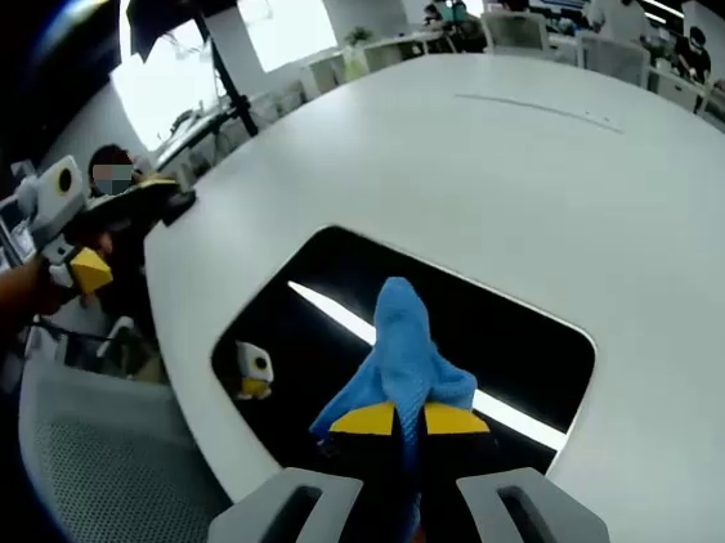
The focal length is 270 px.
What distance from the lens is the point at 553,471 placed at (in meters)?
0.079

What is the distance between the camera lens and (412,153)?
0.947ft

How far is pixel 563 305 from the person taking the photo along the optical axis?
131 mm

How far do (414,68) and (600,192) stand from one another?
0.747 metres

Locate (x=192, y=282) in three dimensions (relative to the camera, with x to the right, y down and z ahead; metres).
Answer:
(-0.203, 0.011, 0.278)

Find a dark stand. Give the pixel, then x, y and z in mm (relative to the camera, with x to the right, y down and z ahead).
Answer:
[242,107], at (-435, -573, 763)

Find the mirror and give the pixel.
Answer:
[523, 341]

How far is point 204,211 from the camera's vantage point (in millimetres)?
406

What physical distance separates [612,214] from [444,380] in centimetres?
20.8

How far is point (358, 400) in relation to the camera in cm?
11.7

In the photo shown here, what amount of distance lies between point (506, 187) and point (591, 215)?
3.22 inches

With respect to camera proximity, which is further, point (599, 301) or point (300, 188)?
point (300, 188)

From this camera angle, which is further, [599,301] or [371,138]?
[371,138]

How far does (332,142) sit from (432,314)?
33.4 cm

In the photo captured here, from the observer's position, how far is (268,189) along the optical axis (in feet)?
1.144

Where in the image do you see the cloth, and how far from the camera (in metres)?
(401,348), 0.111 metres

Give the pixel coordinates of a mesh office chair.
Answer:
(92, 481)

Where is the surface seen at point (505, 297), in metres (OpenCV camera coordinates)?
(0.084, 0.015, 0.144)

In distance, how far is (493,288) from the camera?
0.156 metres

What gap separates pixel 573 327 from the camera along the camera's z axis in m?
0.117

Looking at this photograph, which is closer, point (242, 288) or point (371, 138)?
point (242, 288)
